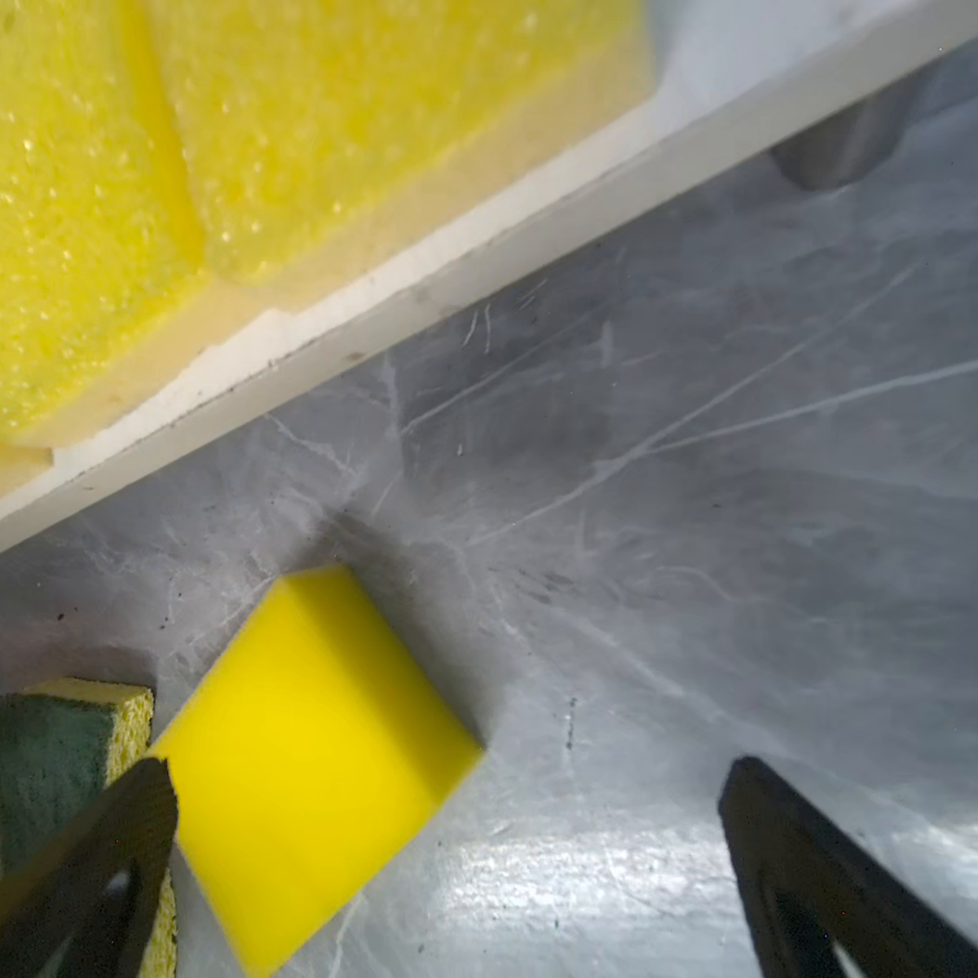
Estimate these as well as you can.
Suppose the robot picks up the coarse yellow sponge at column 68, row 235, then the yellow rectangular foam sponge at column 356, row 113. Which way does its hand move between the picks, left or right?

Right

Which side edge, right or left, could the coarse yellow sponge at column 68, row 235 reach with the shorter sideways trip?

Left

